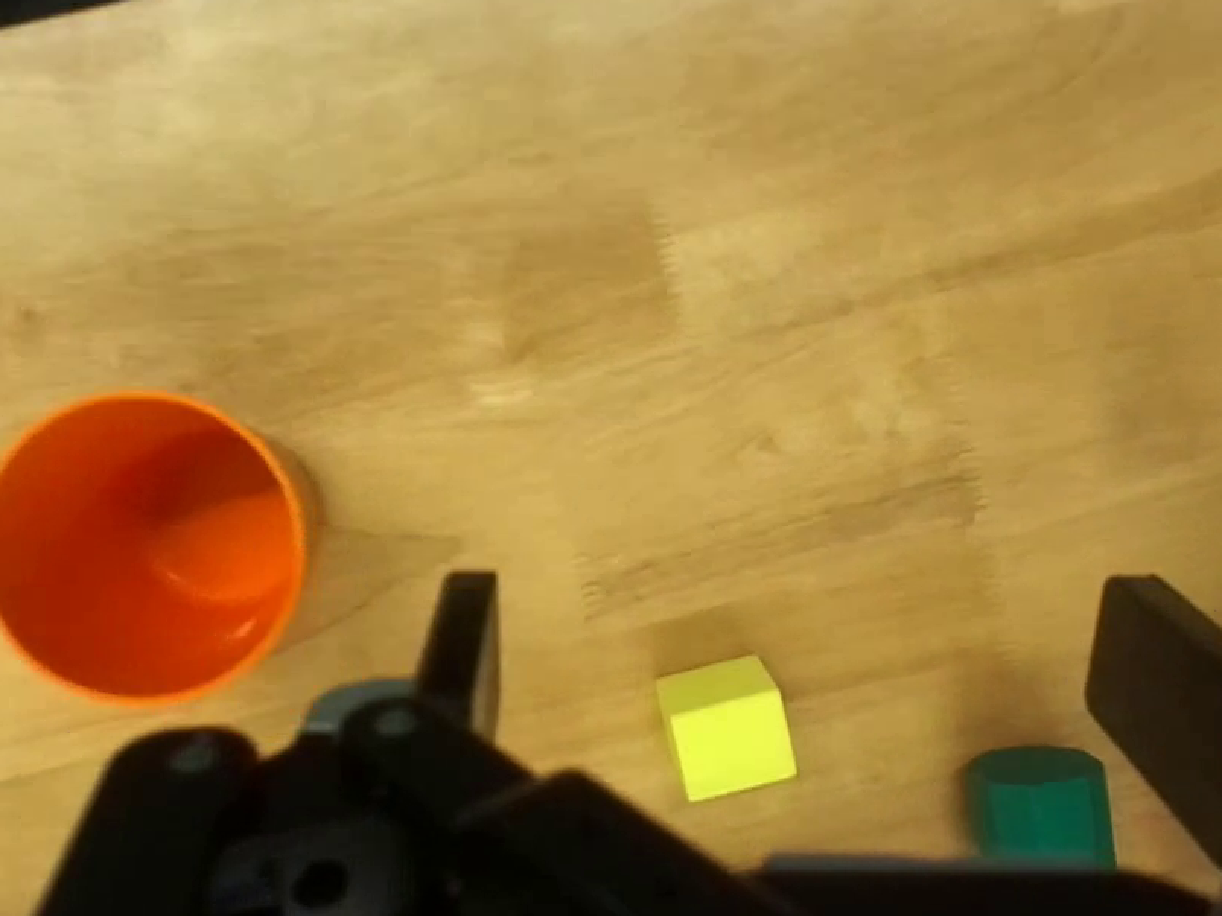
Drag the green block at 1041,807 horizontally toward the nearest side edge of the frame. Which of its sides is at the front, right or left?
right
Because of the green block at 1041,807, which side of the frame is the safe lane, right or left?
left
